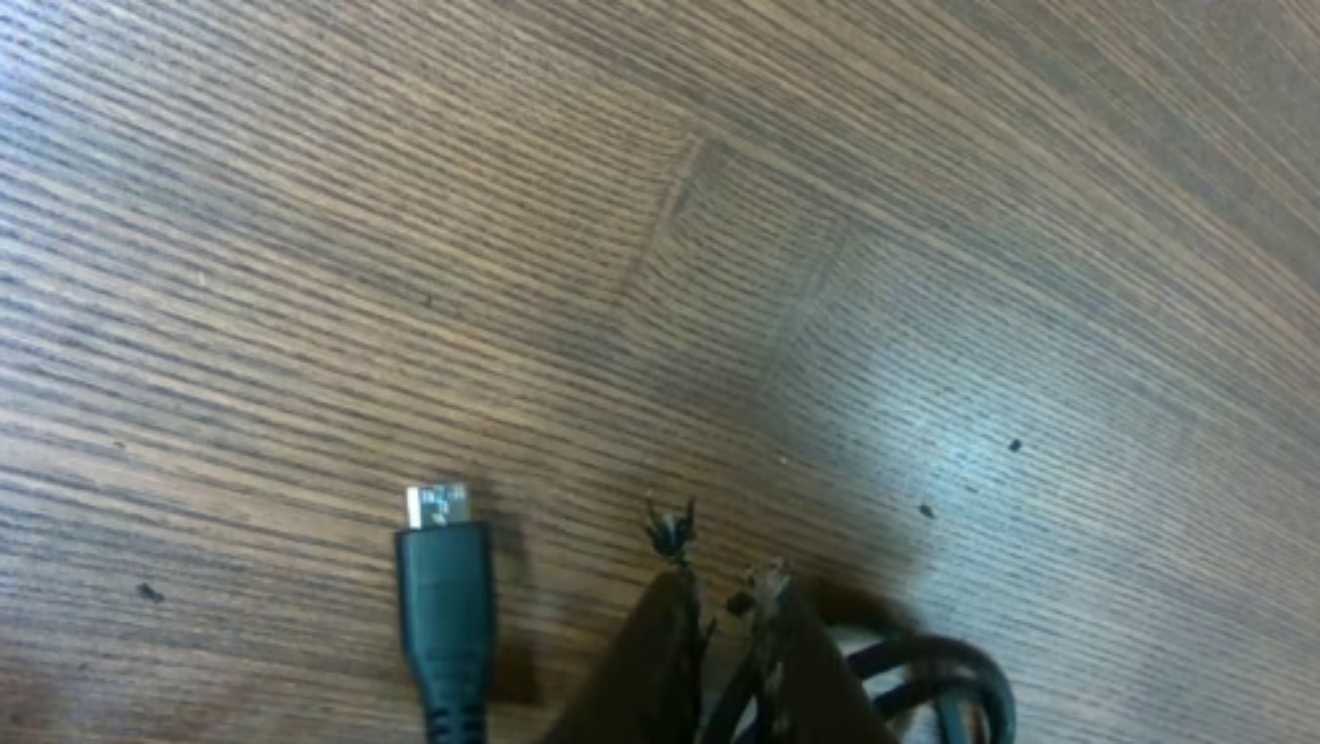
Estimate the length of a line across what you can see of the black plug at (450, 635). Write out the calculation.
True size ≈ 1.6 cm
Endpoints: (400, 638), (495, 633)
Apparent size = √((495 − 400)² + (638 − 633)²) = 95 px
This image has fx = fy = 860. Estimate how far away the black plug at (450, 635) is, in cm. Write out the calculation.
Depth = focal length × true size ÷ apparent size = 860 × 1.6 ÷ 95 = 14.5 cm
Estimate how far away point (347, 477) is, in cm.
14.8
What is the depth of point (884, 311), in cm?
18.9
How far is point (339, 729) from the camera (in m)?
0.156
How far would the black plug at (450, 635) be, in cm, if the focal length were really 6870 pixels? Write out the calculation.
Depth = focal length × true size ÷ apparent size = 6870 × 1.6 ÷ 95 = 115.7 cm
